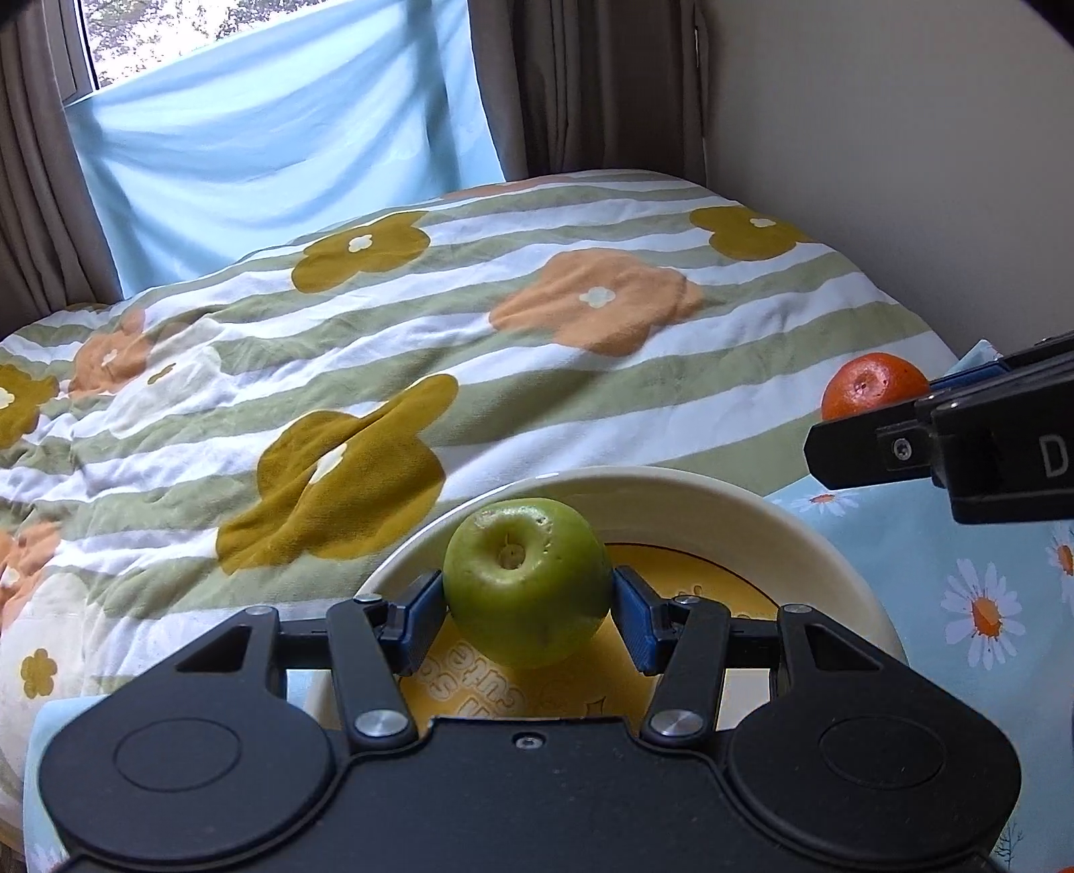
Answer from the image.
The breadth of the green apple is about 5 cm.
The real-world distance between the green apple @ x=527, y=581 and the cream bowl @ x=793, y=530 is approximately 10 cm.
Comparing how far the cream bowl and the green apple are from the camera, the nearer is the green apple.
